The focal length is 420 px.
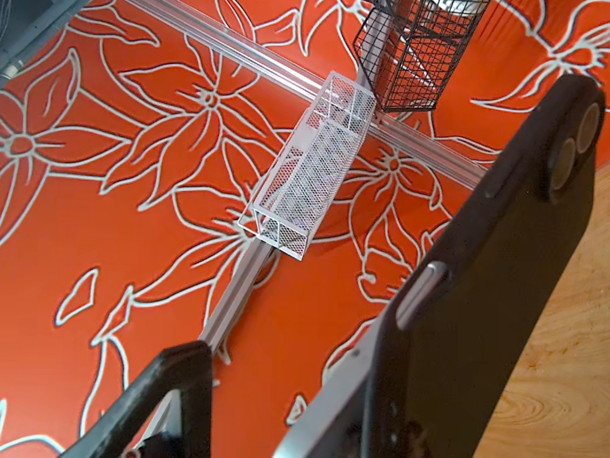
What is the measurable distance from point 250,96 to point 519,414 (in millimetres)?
674

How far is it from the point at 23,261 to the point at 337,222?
0.478m

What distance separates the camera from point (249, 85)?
32.85 inches

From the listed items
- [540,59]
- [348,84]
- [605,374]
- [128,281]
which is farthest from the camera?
[128,281]

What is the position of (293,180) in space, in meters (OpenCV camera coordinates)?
(-0.013, -0.067, 0.628)

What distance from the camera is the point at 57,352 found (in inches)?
27.27

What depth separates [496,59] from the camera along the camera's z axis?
0.550 m

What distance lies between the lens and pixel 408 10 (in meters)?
0.535

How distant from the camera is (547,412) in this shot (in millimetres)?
456

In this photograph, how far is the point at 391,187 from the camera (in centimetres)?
78.1

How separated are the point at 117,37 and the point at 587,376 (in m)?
0.921

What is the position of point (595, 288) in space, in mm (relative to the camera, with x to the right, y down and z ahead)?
(350, 68, 457)

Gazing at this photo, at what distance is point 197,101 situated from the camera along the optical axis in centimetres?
82.0

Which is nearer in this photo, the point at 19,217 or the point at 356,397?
the point at 356,397

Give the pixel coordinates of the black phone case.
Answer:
(498,282)

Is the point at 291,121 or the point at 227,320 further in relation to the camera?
the point at 291,121

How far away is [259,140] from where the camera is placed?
2.630ft

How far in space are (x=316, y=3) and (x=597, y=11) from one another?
1.313ft
